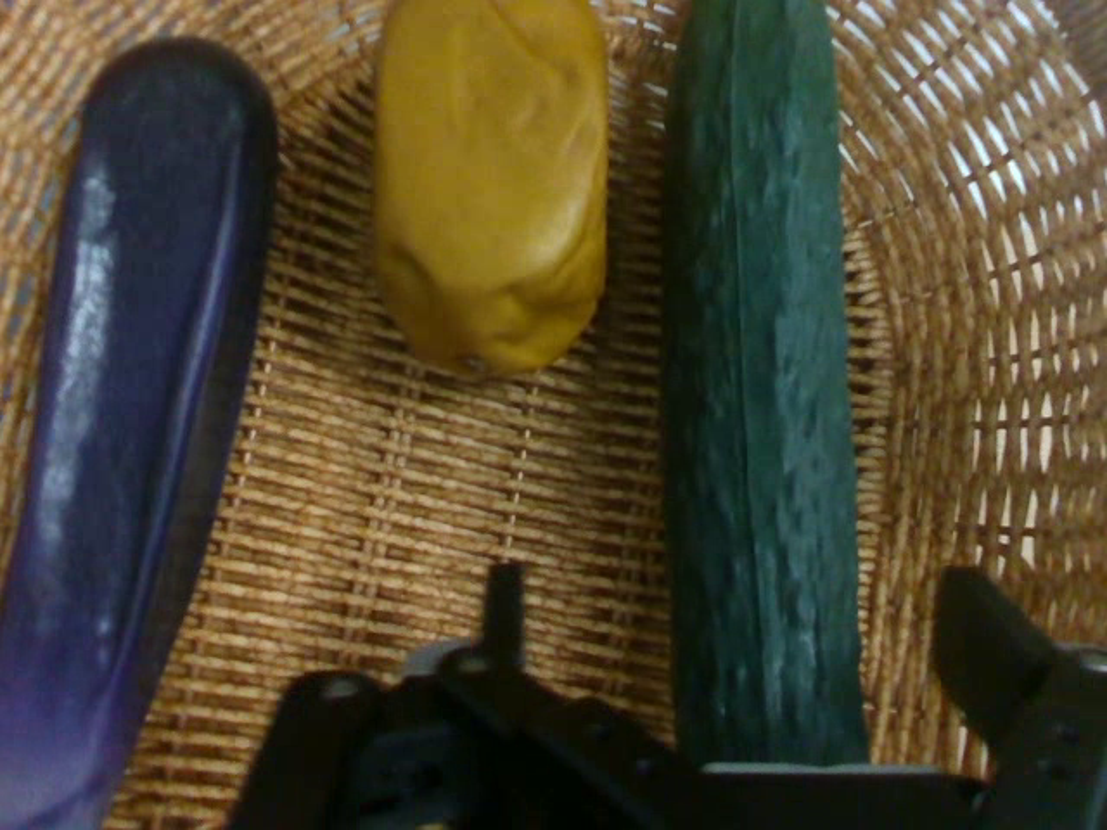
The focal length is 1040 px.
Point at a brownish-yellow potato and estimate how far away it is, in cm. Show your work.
Pixel: (495, 172)
Edges: (374, 185), (608, 189)
Size in the image = sqrt((608 - 374)^2 + (189 - 185)^2) = 234 px
Physical size ≈ 4.5 cm
Distance from the camera = focal length * physical size / size in the image = 1040 * 4.5 / 234 = 20.0 cm
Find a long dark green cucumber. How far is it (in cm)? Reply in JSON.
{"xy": [760, 383], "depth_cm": 20.0}
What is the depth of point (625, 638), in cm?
23.5
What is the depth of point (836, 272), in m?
0.211
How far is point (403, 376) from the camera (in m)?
0.244
